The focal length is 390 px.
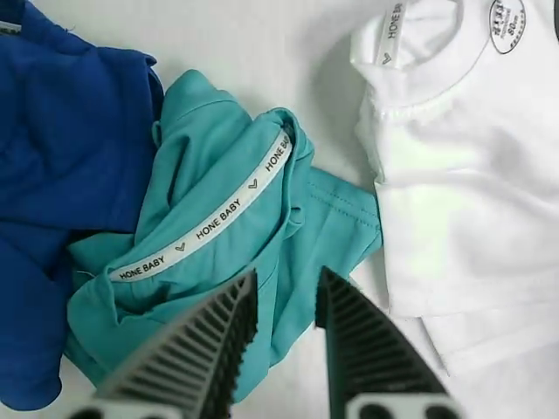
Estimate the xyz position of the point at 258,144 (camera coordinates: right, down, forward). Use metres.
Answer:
(-0.011, -0.033, 0.199)

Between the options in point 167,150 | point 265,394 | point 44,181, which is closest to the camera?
point 167,150

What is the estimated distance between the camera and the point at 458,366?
25.3cm

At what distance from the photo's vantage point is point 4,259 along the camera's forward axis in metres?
0.22

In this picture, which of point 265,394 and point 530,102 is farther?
point 265,394

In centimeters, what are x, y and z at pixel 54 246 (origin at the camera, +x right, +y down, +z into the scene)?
(-12.7, 2.1, 22.2)

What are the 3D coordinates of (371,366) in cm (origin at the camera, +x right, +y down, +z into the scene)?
(2.0, 3.4, 8.7)

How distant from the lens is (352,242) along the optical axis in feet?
0.77

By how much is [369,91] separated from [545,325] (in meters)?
0.18

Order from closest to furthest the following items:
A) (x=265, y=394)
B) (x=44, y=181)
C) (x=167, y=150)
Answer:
(x=167, y=150) → (x=44, y=181) → (x=265, y=394)

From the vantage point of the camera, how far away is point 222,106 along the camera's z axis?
0.20 metres

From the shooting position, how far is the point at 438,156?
9.10 inches

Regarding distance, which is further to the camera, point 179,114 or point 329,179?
point 329,179

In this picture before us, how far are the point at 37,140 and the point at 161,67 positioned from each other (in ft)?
0.27

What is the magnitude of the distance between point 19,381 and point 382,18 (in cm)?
30.0

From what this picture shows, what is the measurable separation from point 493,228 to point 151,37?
235 millimetres

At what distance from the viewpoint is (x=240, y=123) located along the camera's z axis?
0.21 metres

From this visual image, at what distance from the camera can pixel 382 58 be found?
204 mm

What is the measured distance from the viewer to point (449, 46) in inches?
8.09

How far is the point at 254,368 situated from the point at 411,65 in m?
0.19

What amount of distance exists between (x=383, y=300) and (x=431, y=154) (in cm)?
9.5

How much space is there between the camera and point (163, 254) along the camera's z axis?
199 millimetres
